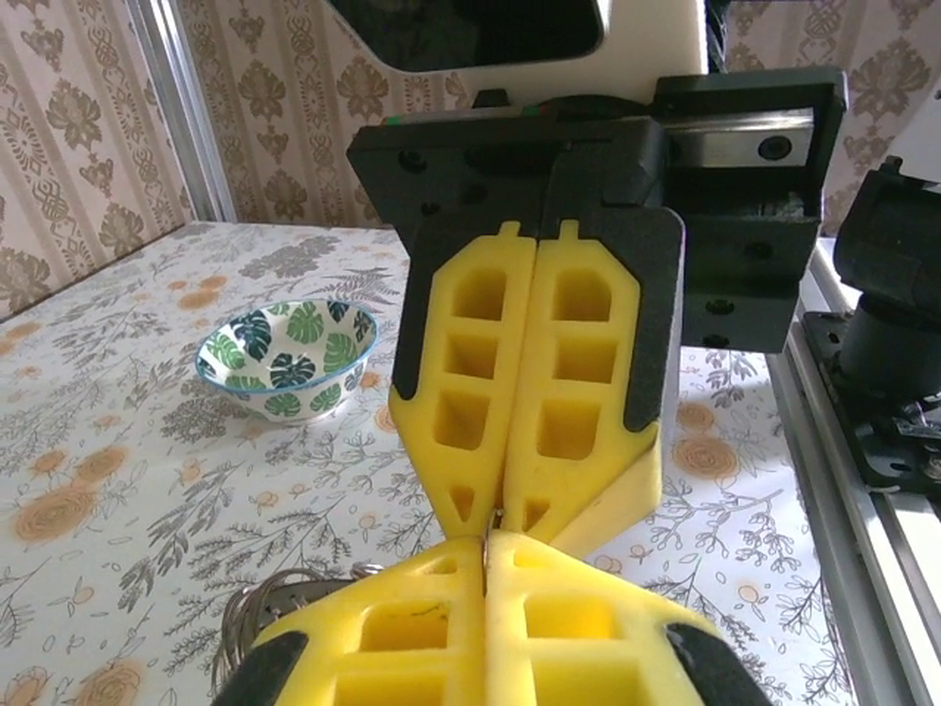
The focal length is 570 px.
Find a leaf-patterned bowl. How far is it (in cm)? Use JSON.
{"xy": [288, 359], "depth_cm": 44.4}
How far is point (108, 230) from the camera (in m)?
0.685
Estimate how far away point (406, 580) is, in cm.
7.6
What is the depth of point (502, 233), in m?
0.113
